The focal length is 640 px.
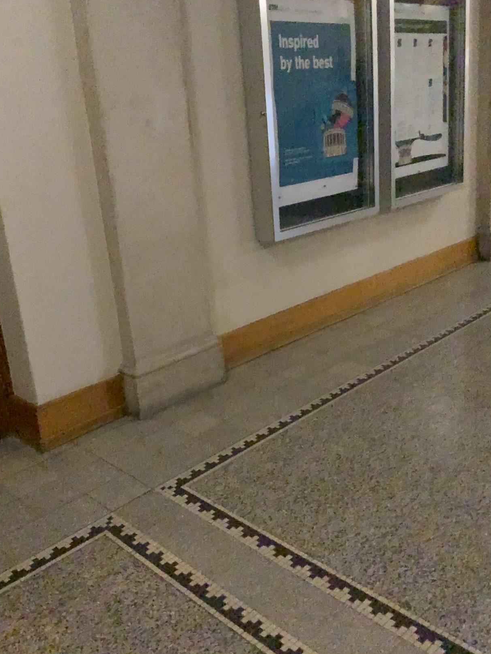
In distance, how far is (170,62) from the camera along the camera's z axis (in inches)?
123

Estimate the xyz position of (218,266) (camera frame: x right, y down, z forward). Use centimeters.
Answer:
(-16, -36, 376)

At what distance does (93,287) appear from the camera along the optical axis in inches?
126

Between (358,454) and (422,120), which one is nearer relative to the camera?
(358,454)

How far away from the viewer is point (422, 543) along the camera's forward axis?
2.26 metres

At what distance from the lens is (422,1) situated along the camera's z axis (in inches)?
183

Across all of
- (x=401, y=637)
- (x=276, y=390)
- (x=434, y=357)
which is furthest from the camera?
(x=434, y=357)

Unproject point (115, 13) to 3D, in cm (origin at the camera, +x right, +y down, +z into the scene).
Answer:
(-59, -141, 285)

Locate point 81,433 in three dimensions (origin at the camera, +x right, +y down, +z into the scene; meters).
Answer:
(-0.82, 0.53, 3.24)

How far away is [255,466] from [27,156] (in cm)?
169

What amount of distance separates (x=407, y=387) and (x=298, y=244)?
1.29m

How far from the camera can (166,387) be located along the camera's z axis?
11.3ft

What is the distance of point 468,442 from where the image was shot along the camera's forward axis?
286cm

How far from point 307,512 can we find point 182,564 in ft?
1.70

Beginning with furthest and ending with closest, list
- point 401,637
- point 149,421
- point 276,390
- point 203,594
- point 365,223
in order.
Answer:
point 365,223
point 276,390
point 149,421
point 203,594
point 401,637

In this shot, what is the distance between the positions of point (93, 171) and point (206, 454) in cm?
144

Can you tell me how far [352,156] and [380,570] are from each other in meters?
2.94

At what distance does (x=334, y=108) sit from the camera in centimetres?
410

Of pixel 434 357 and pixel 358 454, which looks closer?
pixel 358 454

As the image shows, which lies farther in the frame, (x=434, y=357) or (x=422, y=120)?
(x=422, y=120)

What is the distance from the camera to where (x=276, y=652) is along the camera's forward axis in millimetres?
1858

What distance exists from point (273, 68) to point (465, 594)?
9.59 ft

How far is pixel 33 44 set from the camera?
2.73 metres
